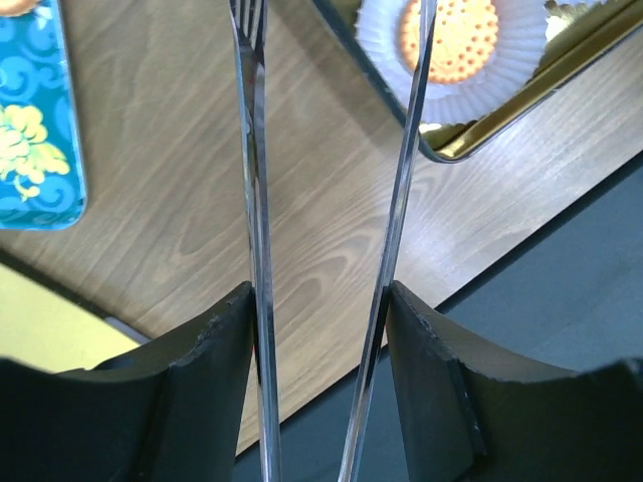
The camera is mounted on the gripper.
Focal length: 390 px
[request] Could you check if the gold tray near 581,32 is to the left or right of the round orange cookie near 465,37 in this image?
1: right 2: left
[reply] 1: right
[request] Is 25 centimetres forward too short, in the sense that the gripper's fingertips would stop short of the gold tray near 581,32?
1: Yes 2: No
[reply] 2: No
